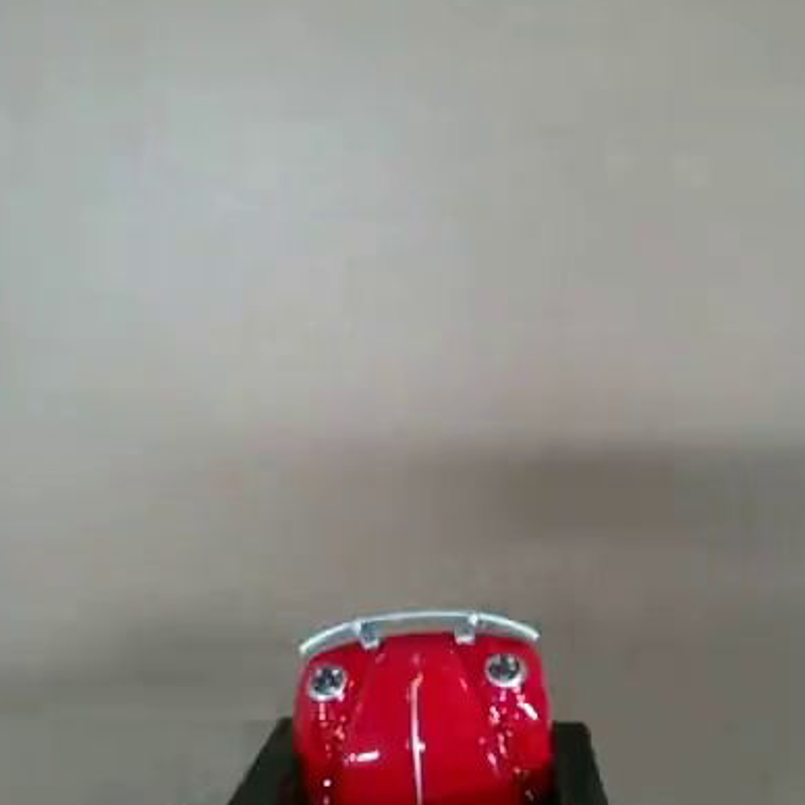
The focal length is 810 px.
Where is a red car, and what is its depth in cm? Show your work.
Location: (422, 706)
Edge pixels: (312, 798), (538, 798)
Size in pixels = 538 - 312 = 226 px
Physical size ≈ 3.8 cm
Depth = focal length * physical size / size in pixels = 810 * 3.8 / 226 = 13.6 cm
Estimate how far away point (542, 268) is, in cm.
22.9
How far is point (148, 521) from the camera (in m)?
0.24
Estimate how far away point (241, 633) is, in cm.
24.8
